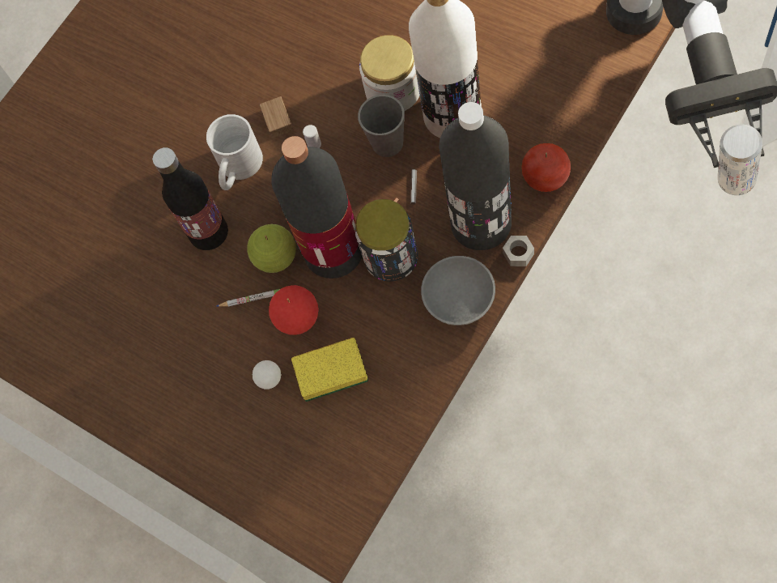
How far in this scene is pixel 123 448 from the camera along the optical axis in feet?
5.430

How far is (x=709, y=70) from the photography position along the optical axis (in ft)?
5.300

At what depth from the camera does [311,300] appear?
1.651 metres

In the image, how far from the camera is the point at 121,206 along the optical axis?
1799 mm

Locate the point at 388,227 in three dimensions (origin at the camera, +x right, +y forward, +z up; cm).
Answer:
(-0.1, 160.3, 8.7)

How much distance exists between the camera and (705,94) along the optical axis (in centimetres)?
160.7

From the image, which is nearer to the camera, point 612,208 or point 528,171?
point 528,171

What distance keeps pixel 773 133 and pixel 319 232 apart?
4.897ft

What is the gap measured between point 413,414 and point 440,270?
0.686ft

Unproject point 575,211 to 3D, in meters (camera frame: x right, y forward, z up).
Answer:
(0.427, 2.713, 0.182)

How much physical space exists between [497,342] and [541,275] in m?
0.185

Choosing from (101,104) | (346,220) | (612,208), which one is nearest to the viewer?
(346,220)

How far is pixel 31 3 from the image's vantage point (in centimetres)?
311.0

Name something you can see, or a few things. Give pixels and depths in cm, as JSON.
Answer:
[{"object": "mug", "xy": [232, 141], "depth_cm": 181.0}, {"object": "bottle", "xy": [477, 178], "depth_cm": 150.0}]

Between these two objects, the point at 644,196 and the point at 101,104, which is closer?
the point at 101,104

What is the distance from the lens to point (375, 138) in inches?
67.51

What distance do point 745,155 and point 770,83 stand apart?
12.9 cm

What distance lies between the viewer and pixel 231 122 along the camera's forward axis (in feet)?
5.784
